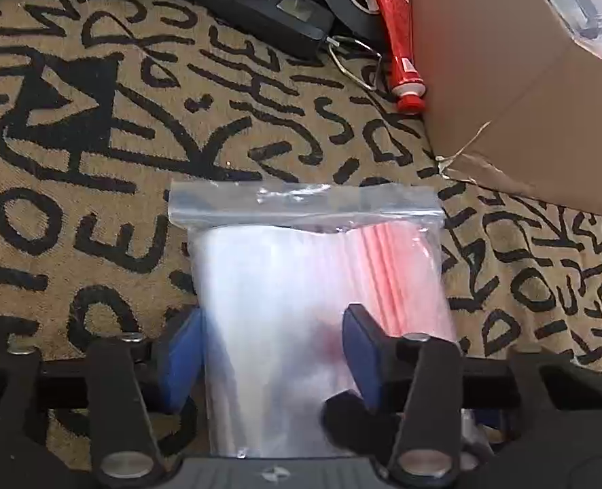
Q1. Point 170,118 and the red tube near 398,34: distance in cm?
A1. 16.8 cm.

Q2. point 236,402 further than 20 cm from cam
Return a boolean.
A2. False

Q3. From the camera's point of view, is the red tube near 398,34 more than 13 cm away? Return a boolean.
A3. True

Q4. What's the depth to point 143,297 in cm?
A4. 16.7 cm.

